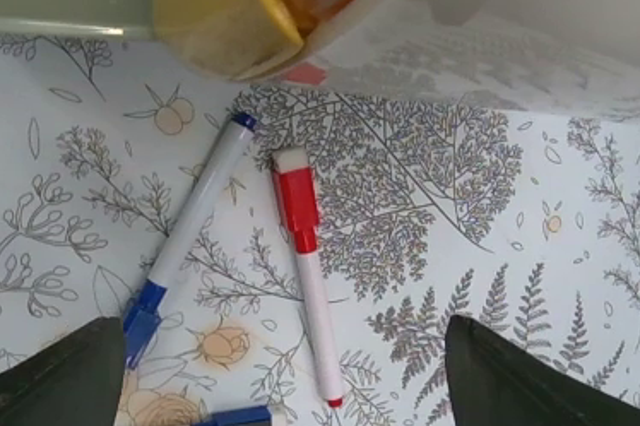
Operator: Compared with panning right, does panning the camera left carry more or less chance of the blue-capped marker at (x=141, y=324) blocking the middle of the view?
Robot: More
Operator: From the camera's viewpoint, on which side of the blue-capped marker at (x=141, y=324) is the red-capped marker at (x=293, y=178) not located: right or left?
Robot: Left
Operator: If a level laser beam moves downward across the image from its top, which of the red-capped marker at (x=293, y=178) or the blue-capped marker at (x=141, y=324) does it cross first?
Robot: The red-capped marker
